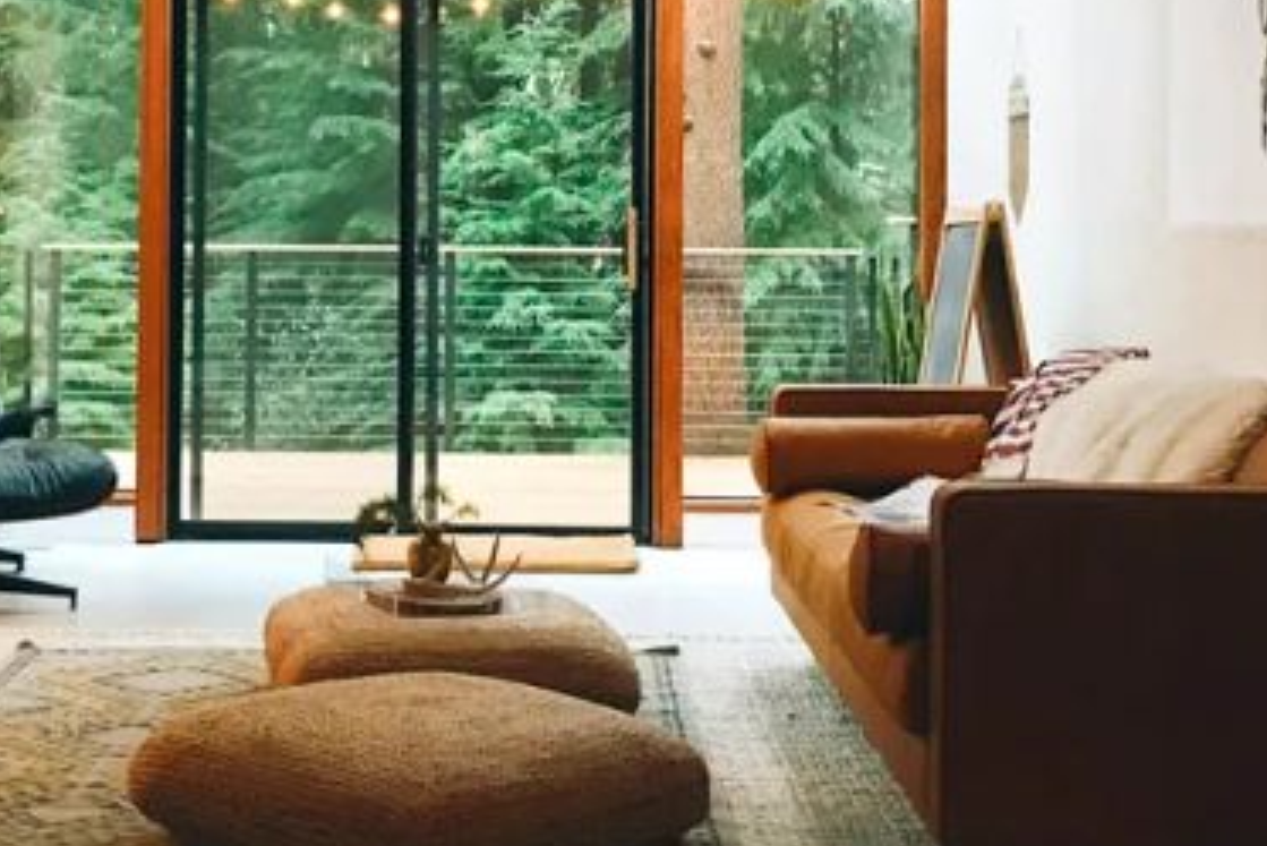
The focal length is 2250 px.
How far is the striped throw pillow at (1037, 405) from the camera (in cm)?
503.9
